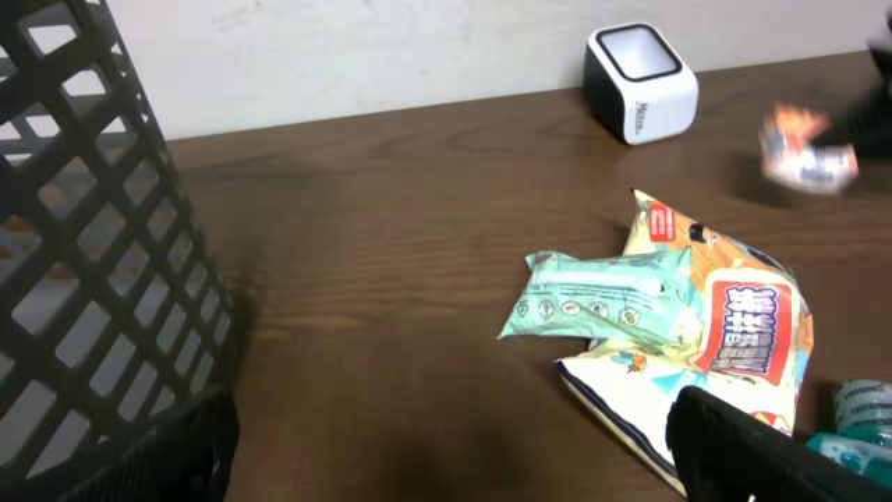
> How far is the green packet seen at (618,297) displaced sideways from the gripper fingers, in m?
Just about 0.106 m right.
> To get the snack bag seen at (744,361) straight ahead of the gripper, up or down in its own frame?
Go down.
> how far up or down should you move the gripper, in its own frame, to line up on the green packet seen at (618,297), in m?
You'd move 0.078 m down.
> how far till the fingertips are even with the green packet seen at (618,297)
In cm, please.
Still 17.1 cm.
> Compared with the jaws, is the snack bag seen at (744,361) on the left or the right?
Going by the photo, right.
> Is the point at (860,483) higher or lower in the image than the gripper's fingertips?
In the image, the point at (860,483) appears lower than the gripper's fingertips.
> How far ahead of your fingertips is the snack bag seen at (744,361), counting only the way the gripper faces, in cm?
Something like 13.1 cm.
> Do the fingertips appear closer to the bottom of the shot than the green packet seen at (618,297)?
Yes.
